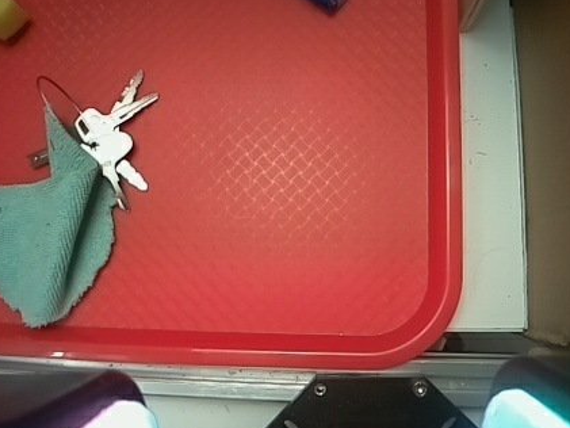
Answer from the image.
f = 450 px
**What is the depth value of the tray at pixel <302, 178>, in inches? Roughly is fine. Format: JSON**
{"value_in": 12}

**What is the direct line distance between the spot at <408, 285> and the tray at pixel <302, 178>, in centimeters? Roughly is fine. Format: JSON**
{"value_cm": 10}

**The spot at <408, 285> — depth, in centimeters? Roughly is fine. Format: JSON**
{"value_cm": 28}

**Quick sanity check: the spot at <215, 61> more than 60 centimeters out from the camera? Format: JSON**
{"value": false}

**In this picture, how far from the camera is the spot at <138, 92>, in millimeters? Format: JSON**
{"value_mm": 311}

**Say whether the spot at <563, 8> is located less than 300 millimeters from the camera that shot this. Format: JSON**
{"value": true}

